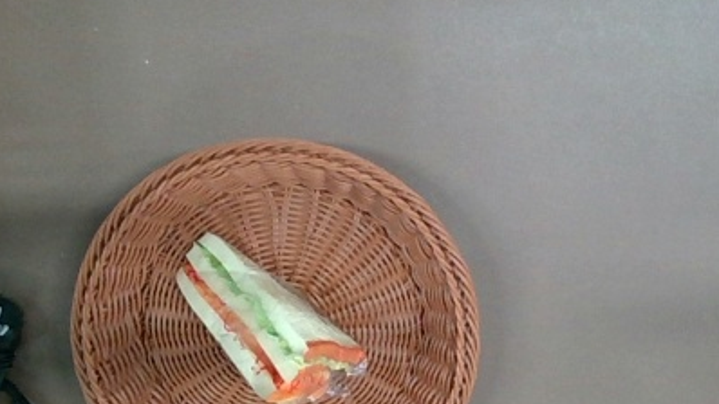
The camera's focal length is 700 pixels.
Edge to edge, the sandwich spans 63 millimeters.
